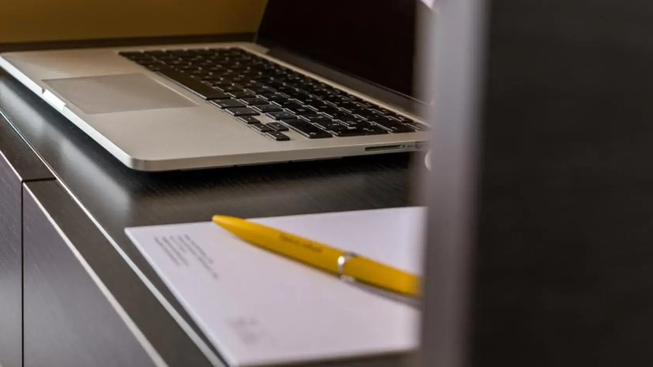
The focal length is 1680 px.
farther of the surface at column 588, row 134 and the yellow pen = yellow pen
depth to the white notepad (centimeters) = 87
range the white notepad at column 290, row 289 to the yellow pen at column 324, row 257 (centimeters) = 3
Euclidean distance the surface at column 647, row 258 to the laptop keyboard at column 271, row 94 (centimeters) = 49
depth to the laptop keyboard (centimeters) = 120
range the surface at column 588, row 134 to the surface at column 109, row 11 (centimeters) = 78
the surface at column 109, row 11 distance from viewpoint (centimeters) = 147
